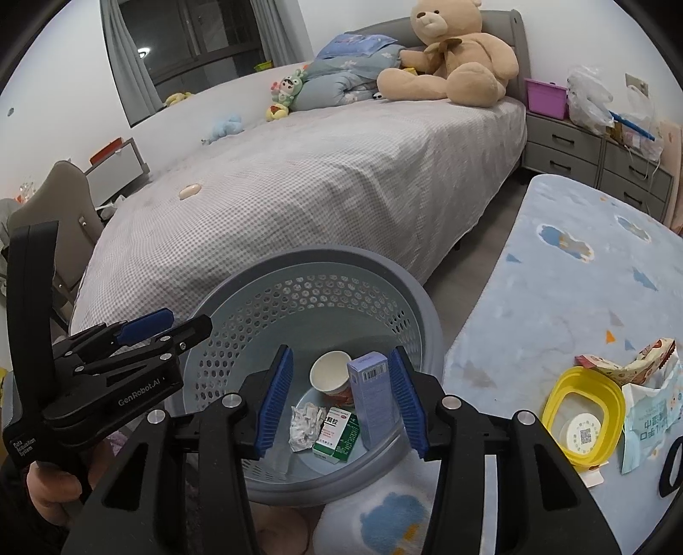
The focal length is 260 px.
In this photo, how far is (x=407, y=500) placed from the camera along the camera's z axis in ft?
0.393

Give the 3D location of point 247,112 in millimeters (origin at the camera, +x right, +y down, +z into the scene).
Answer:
(-638, -1168, 1403)

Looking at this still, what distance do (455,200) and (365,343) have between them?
509 mm

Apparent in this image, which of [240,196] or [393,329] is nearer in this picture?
[393,329]

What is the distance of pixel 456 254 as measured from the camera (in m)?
0.875

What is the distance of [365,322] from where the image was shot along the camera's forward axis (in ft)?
1.106

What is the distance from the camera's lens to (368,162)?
41.5cm

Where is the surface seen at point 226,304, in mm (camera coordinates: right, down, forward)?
(-139, 22, 294)

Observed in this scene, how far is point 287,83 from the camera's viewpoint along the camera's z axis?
1.223m

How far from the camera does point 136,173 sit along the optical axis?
873 mm

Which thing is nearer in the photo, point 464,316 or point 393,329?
point 393,329

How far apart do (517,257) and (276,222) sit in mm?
309

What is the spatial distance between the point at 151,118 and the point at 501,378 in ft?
6.196

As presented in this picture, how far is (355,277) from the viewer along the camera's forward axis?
0.968ft

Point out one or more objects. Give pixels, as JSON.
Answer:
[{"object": "lavender box", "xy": [371, 394]}]

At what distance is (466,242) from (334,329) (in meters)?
0.761

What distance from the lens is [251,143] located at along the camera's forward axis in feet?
2.439

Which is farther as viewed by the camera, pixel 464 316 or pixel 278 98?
pixel 278 98
